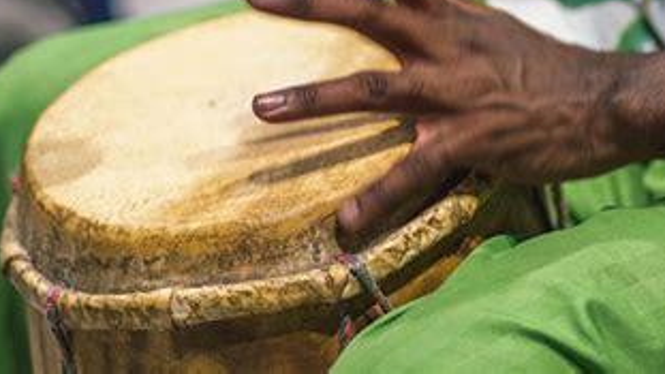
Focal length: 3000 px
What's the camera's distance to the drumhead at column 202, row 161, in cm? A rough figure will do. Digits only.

160

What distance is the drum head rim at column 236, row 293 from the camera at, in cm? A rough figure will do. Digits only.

151

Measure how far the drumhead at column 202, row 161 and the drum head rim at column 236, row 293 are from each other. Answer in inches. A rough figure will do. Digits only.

4

